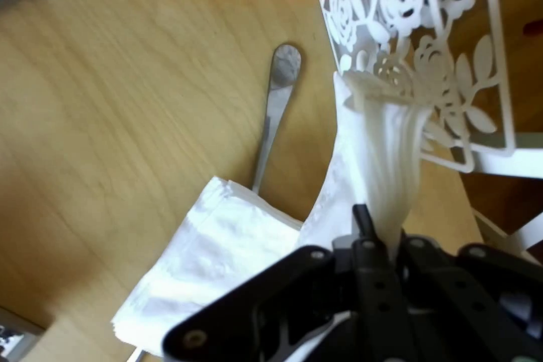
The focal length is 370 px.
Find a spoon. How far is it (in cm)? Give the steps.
Location: (279, 76)
Opposite edges: (261, 189), (290, 44)
Apparent size = sqrt((290 - 261)^2 + (189 - 44)^2) = 148 px
True size: about 12.4 cm
Depth = focal length * true size / apparent size = 370 * 12.4 / 148 = 31.0 cm
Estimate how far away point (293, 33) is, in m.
0.301
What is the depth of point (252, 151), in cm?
31.6
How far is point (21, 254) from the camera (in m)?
0.293
